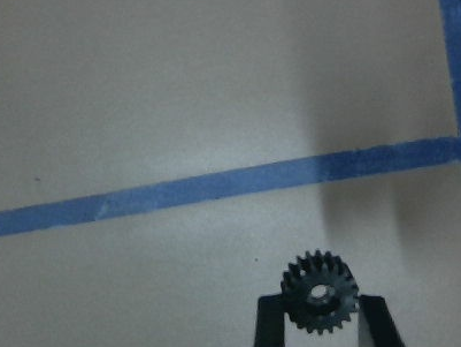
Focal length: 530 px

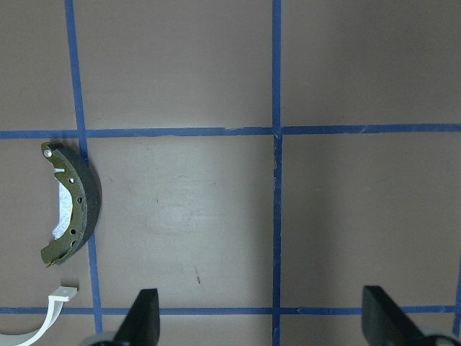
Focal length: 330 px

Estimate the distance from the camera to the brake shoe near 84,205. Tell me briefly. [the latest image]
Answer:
40 cm.
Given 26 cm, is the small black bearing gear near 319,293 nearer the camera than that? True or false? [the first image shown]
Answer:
True
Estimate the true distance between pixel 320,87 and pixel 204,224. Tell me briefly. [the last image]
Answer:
approx 22 cm
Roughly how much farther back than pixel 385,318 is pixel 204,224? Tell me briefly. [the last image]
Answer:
My estimate is 31 cm.
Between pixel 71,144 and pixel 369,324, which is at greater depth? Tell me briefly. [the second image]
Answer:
Pixel 71,144, it's more distant.
